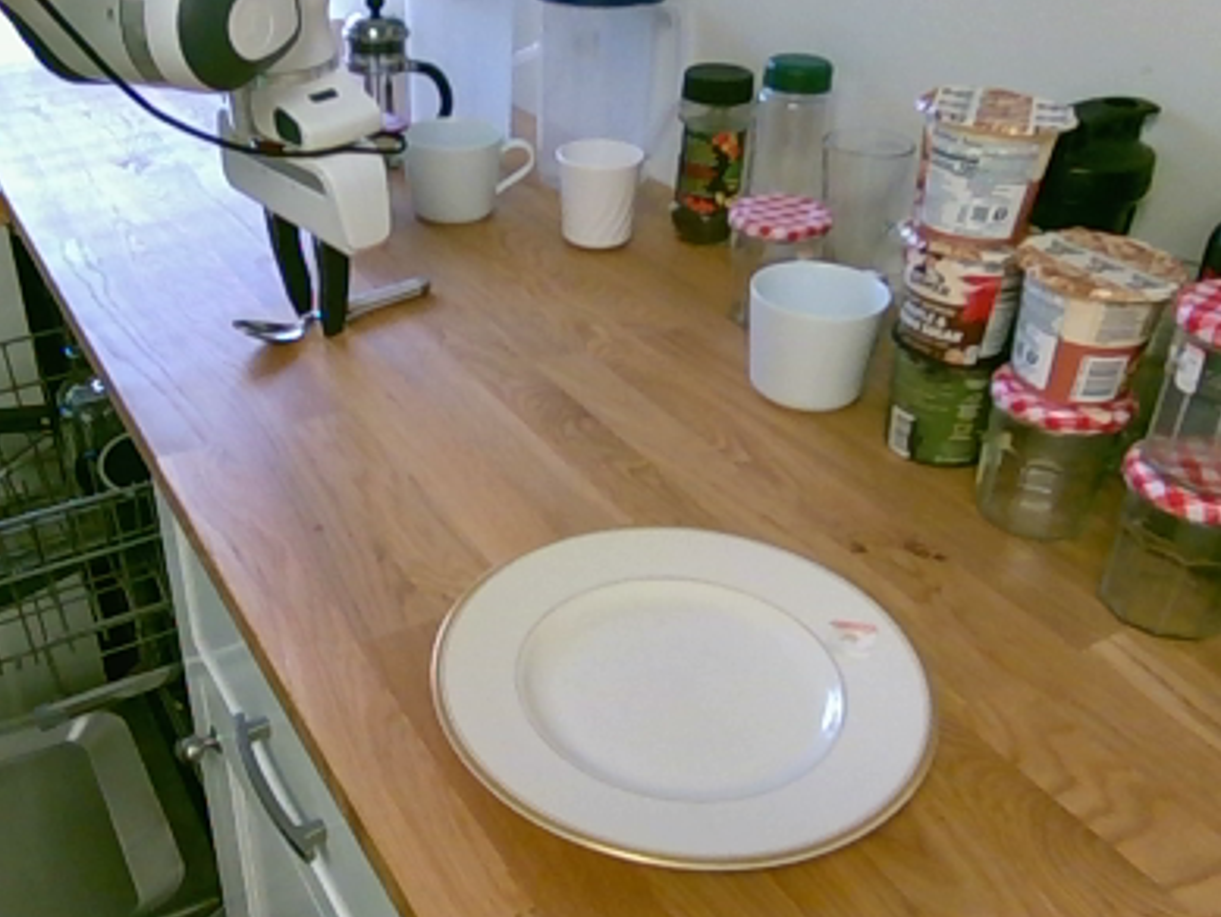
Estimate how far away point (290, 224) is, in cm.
98.9
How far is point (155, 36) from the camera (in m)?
0.761
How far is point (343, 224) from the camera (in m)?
0.872
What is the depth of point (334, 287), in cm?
95.8
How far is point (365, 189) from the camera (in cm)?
87.1
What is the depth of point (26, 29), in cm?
80.3
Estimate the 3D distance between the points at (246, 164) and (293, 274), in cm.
9.6
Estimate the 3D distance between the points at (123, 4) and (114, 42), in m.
0.027
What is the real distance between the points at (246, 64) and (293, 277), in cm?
25.4
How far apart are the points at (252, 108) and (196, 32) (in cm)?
11.9
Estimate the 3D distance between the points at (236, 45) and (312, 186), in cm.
14.5
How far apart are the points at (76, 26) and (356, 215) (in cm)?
21.9
